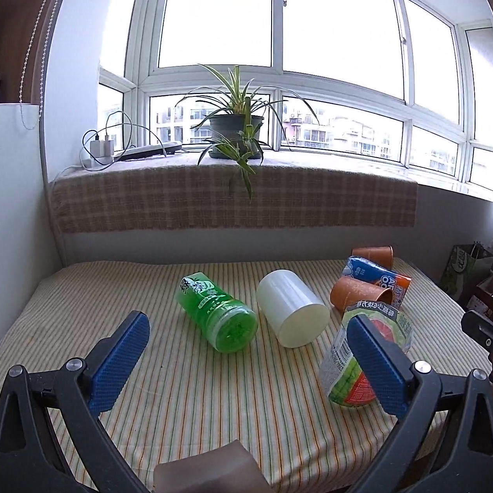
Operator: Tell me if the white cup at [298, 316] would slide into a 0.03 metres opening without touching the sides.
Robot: no
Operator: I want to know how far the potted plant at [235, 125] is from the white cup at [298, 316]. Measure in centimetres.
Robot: 47.2 centimetres
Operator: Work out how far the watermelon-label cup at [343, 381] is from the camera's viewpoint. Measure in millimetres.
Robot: 192 millimetres
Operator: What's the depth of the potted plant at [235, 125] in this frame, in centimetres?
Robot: 53.8 centimetres
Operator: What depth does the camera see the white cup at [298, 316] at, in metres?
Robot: 0.270 metres
